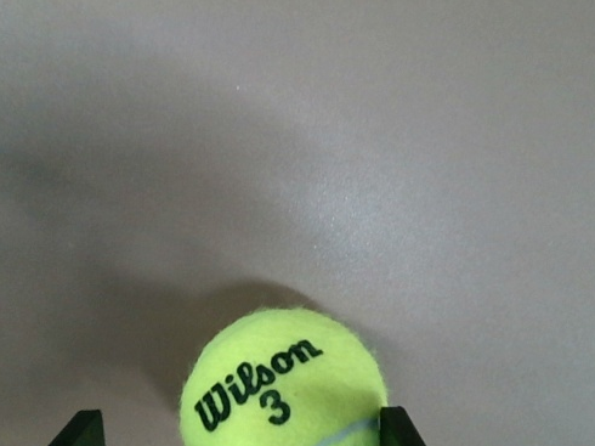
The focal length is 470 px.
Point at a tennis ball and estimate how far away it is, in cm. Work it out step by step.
Location: (285, 393)
Endpoints: (182, 401), (376, 429)
Size in the image = √((376 - 182)² + (429 - 401)²) = 196 px
Physical size ≈ 6.0 cm
Distance = focal length · physical size / size in the image = 470 · 6.0 / 196 = 14.4 cm
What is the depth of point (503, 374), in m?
0.197
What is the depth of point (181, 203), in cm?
17.6
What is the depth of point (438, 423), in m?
0.198
